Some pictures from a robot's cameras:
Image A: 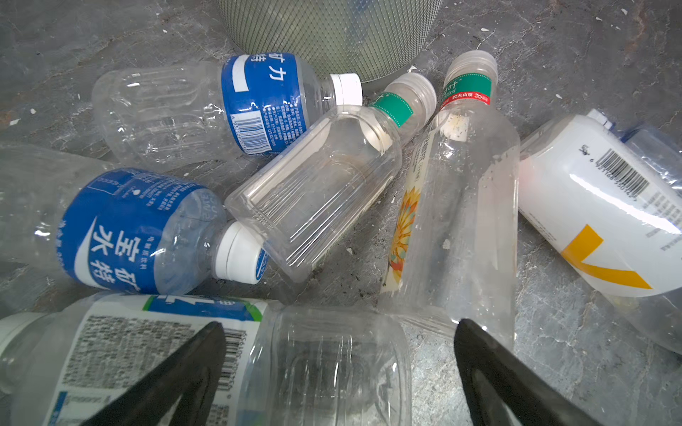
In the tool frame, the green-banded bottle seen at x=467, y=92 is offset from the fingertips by 9.6 cm to the right, 7.6 cm up and 13.0 cm forward.
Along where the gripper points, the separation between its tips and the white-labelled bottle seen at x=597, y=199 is 6.2 cm.
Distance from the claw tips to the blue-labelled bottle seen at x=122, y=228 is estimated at 10.9 cm.
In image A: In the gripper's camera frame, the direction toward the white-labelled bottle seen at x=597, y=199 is up.
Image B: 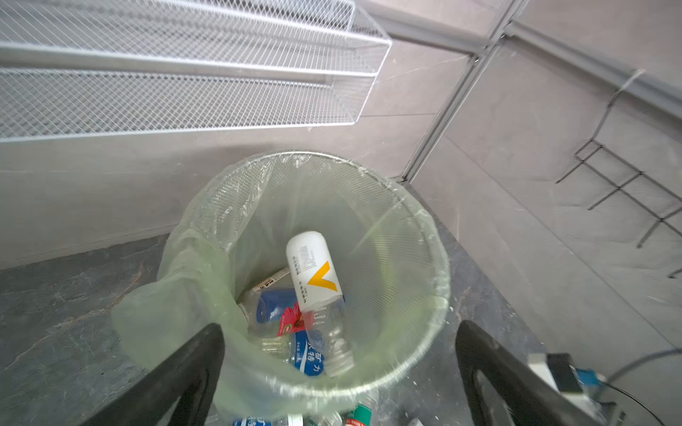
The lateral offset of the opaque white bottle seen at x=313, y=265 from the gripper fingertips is 3.7 cm to the left.
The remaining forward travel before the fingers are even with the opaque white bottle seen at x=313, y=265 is 21.7 cm.
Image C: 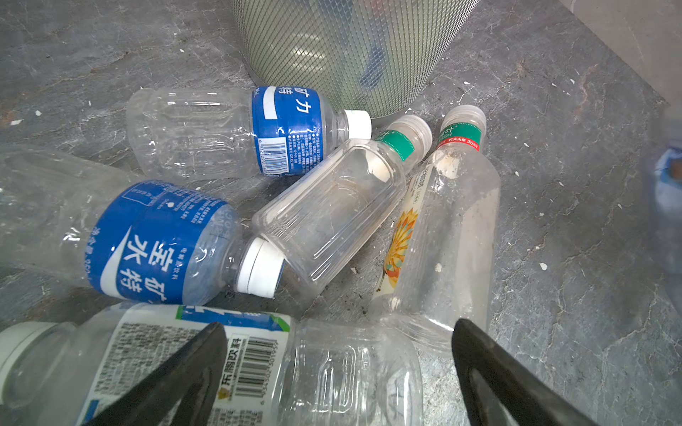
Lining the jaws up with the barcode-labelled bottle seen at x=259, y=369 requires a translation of 3.5 cm to the left and 1.9 cm down.
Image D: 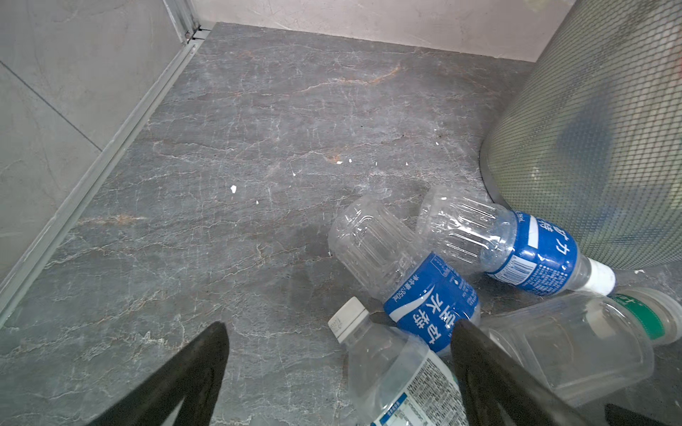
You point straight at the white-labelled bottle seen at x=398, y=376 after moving 3.7 cm to the right and 6.9 cm down.
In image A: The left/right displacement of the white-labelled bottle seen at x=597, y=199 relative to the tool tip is 15.2 cm to the right.
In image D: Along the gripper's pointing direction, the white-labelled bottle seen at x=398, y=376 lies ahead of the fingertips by 2.5 cm.
